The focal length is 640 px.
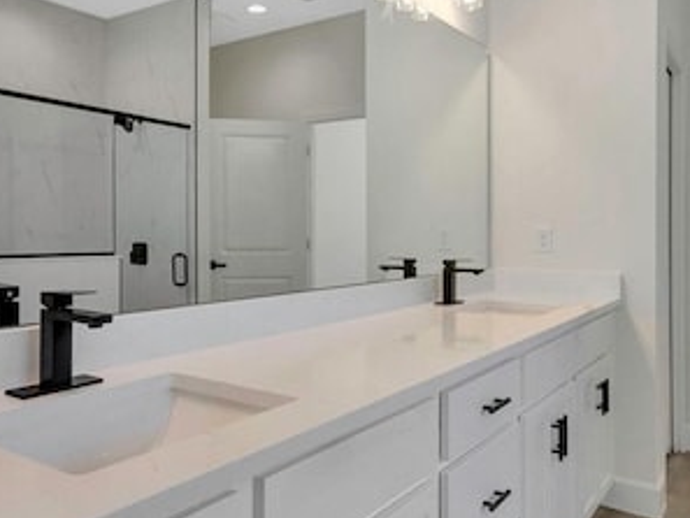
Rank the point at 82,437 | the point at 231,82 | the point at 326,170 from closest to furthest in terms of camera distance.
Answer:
the point at 82,437 < the point at 231,82 < the point at 326,170

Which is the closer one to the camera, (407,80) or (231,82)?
(231,82)

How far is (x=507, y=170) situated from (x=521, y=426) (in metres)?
1.59

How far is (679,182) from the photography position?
357cm

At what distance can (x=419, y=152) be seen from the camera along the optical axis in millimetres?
2492

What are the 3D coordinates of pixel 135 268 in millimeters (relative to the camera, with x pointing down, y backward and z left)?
(18, -1335, 450)

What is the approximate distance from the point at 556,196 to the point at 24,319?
95.6 inches

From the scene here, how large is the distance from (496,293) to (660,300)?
66cm

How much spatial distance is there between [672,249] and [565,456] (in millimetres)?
1911

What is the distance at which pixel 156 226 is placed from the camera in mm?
1383

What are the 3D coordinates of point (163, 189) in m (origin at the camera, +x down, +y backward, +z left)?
(-0.16, -1.39, 0.41)

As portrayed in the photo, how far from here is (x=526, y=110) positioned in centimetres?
303

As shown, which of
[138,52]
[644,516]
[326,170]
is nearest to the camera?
[138,52]

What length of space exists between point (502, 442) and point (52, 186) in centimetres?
120

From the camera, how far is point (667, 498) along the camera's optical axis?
3.03 metres

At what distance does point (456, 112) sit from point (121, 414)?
2.11 metres

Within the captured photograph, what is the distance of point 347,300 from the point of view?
6.80 ft

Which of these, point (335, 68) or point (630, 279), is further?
point (630, 279)

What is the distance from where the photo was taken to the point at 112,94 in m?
1.23

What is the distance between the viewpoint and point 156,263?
1.39 meters

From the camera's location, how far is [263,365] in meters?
1.34

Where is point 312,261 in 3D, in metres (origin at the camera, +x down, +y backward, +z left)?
(0.00, -1.91, 0.11)

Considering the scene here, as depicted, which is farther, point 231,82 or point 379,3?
point 379,3
